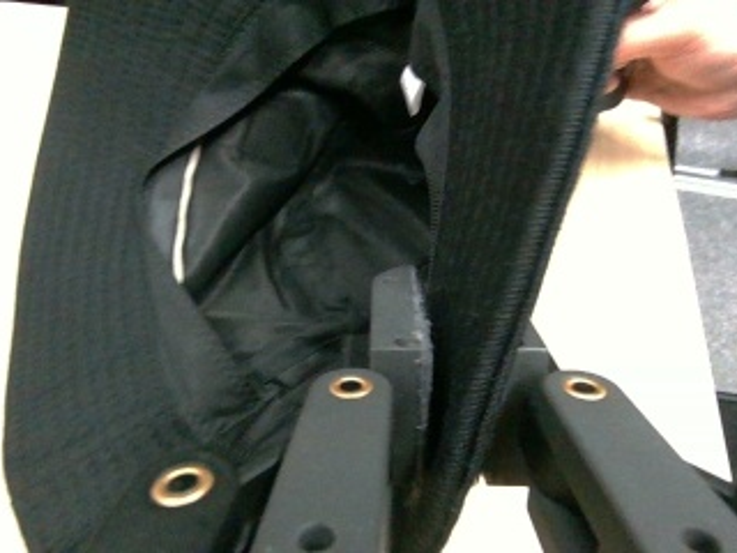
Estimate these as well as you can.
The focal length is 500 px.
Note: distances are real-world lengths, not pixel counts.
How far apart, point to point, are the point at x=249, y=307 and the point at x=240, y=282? About 1.7 centimetres
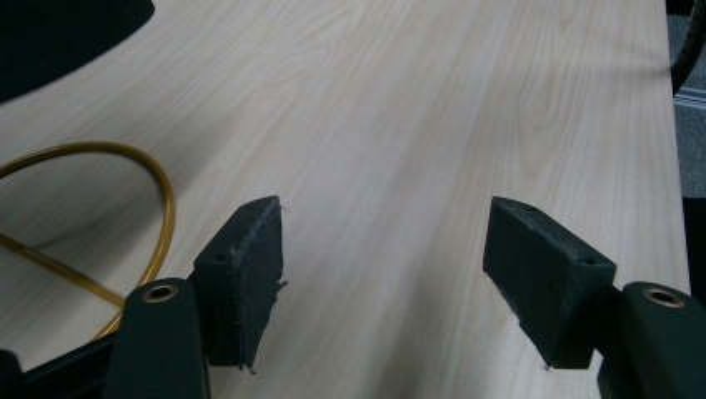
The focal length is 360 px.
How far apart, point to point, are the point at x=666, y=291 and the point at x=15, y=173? About 31.8 centimetres
